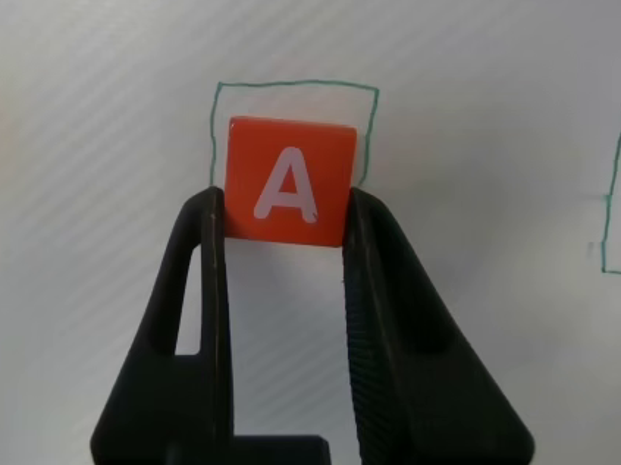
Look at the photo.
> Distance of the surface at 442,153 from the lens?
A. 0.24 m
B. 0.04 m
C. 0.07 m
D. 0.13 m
D.
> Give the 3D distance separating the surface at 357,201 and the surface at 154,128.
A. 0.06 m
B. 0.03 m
A.
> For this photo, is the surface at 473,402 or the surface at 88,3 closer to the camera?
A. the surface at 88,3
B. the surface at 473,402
B.
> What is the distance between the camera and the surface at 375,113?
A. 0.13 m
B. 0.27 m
A.
